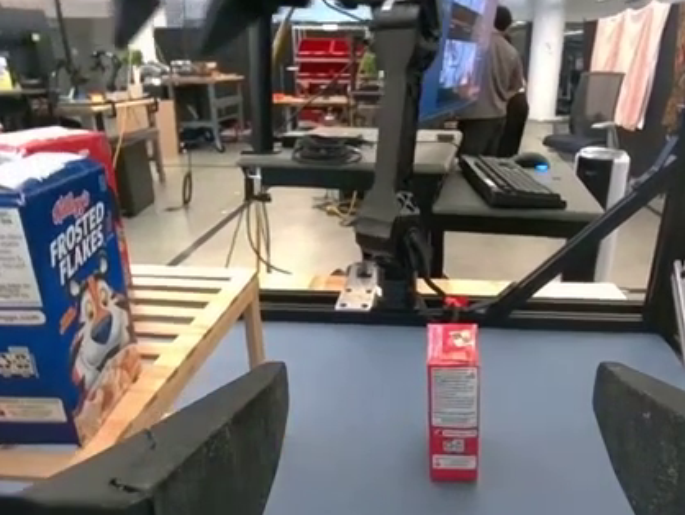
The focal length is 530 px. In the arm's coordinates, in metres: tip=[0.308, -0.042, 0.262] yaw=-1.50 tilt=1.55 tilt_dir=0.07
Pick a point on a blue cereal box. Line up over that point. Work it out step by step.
Blue cereal box: at (17, 218)
Spot straight below the gripper: below the picture
Error right in the picture ≈ -0.156 m
Error up in the picture ≈ 0.102 m
Picture right, in the arm's axes = (cos(yaw), sin(yaw)) = (cos(-1.50), sin(-1.50)) = (0.071, -0.997)
Picture up, in the arm's axes = (-sin(yaw), cos(yaw)) = (0.997, 0.071)
Move = error right · picture right + error up · picture up = -0.156 · (0.071, -0.997) + 0.102 · (0.997, 0.071) = (0.091, 0.163) m
New position = tip + move = (0.308, -0.042) + (0.091, 0.163) = (0.399, 0.121) m
Distance to move = √(0.091² + 0.163²) = 0.187 m
Lined up to begin with (within 0.02 m)? 0.187 ≥ 0.02, so no
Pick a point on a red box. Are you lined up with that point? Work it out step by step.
Red box: at (453, 376)
Spot straight below the gripper: below the picture
Error right in the picture ≈ 0.038 m
Error up in the picture ≈ 0.267 m
Picture right, in the arm's axes = (cos(yaw), sin(yaw)) = (cos(-1.50), sin(-1.50)) = (0.071, -0.997)
Picture up, in the arm's axes = (-sin(yaw), cos(yaw)) = (0.997, 0.071)
Move = error right · picture right + error up · picture up = 0.038 · (0.071, -0.997) + 0.267 · (0.997, 0.071) = (0.269, -0.019) m
New position = tip + move = (0.308, -0.042) + (0.269, -0.019) = (0.577, -0.061) m
Distance to move = √(0.269² + (-0.019)²) = 0.270 m
Lined up (within 0.02 m)? 0.270 ≥ 0.02, so no
